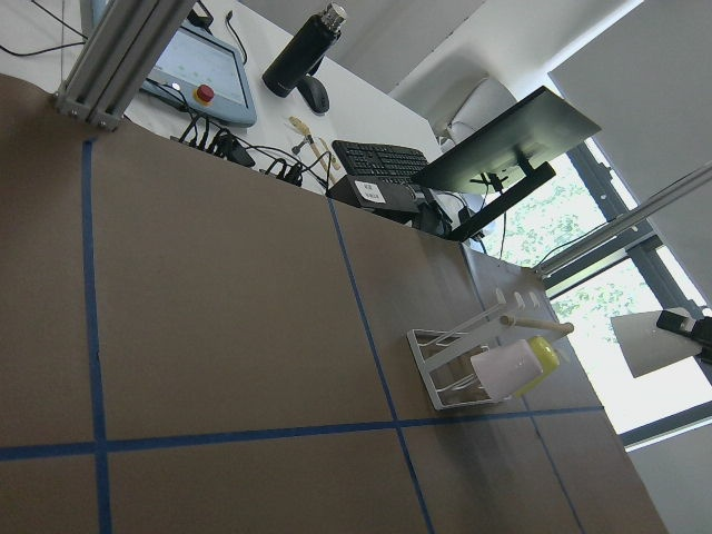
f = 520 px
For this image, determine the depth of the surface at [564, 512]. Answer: 0.89 meters
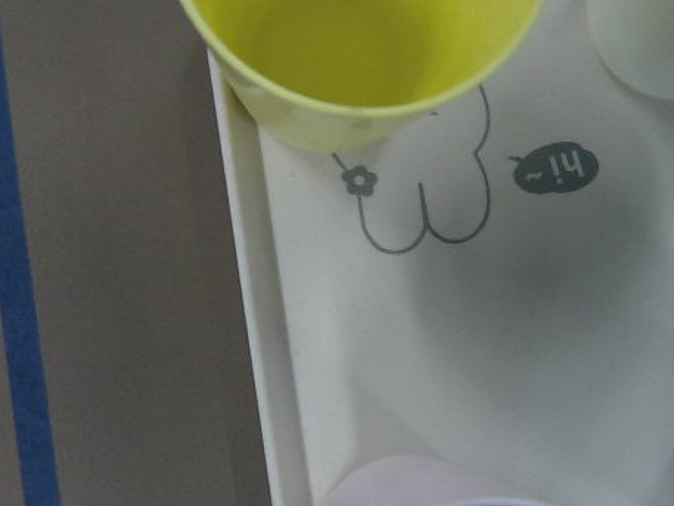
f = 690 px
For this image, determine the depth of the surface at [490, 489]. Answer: 0.15 meters
